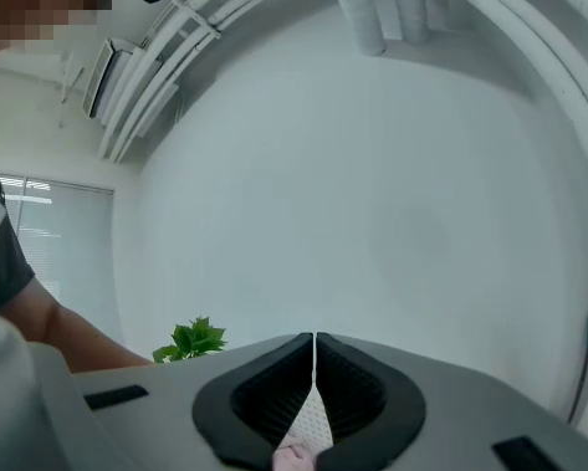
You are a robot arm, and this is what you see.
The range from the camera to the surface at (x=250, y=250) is 858mm.
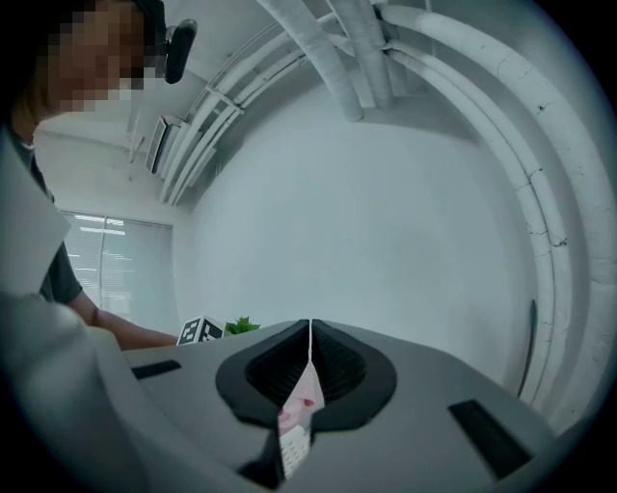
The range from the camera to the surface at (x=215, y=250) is 1405mm.
